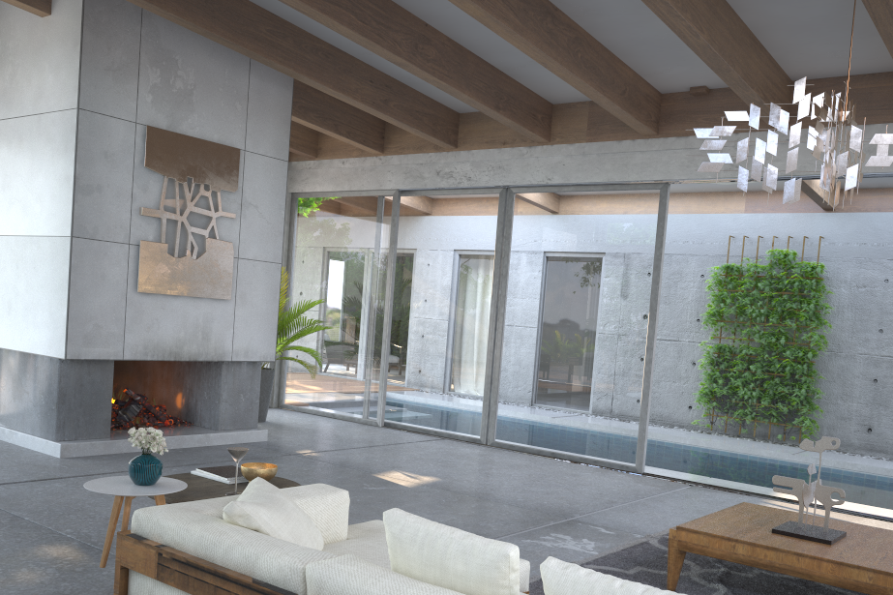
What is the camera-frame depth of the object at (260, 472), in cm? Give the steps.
Edges: (240, 471), (276, 471)
True size across the line of sight ≈ 17.8 cm
Size in the image = 276 − 240 = 36 px
Focal length ≈ 860 px
Distance from the camera = focal length × true size / size in the image = 860 × 17.8 / 36 = 425.2 cm
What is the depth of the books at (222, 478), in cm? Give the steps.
Edges: (190, 470), (246, 481)
True size across the line of sight ≈ 28.2 cm
Size in the image = √((246 − 190)² + (481 − 470)²) = 57 px
Distance from the camera = focal length × true size / size in the image = 860 × 28.2 / 57 = 425.5 cm
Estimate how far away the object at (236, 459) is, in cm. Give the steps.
Edges: (237, 447), (237, 494)
True size across the line of sight ≈ 21.4 cm
Size in the image = 494 − 447 = 47 px
Distance from the camera = focal length × true size / size in the image = 860 × 21.4 / 47 = 391.6 cm
